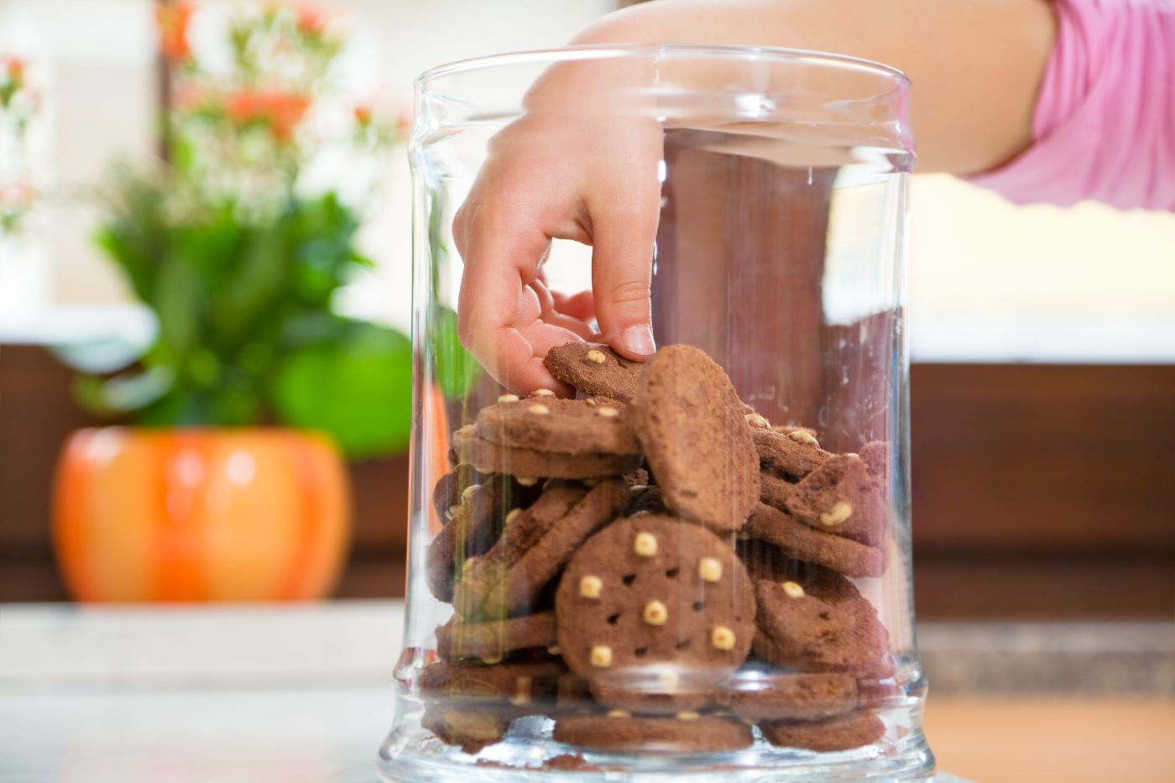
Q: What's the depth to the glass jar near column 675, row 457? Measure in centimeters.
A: Roughly 45.3 cm.
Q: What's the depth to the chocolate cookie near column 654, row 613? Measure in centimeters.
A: Roughly 45.2 cm.
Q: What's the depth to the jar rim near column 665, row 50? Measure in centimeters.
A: Roughly 48.3 cm.
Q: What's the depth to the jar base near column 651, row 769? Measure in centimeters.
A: Roughly 45.3 cm.
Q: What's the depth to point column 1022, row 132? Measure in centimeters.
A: Roughly 70.7 cm.
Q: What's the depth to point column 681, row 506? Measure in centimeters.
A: Roughly 45.4 cm.
